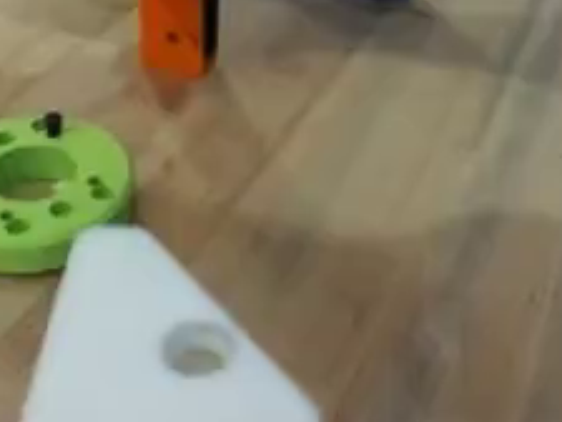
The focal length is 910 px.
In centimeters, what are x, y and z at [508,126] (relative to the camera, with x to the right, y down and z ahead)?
(12.3, -4.6, 48.9)

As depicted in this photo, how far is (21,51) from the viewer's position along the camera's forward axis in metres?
0.510

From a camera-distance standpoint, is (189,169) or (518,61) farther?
(518,61)

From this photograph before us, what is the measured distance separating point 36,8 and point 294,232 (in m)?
0.242

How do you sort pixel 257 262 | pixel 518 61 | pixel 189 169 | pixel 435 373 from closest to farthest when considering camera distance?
pixel 435 373 < pixel 257 262 < pixel 189 169 < pixel 518 61

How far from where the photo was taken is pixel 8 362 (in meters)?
0.351

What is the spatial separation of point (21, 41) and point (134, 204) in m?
0.160

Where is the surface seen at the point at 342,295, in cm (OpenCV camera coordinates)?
(2.6, 3.5, 38.9)

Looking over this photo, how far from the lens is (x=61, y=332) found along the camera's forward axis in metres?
0.136

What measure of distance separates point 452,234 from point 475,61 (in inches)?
6.19

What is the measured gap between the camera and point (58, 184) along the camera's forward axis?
421mm

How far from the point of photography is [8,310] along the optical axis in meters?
0.369

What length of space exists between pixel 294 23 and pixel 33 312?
0.262 meters

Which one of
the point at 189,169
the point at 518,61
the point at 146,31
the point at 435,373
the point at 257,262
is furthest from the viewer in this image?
the point at 518,61

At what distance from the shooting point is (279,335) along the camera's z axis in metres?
0.370

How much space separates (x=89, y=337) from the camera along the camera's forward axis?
0.135 m

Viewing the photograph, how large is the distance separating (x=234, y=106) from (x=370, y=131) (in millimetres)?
73

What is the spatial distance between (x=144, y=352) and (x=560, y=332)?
284 millimetres

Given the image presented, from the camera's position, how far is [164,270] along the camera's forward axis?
14.8cm

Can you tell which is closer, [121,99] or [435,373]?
[435,373]

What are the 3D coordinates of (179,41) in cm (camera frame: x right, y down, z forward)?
(-5.5, -9.1, 48.8)

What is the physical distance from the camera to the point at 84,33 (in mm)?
529

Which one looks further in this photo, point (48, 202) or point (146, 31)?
point (146, 31)
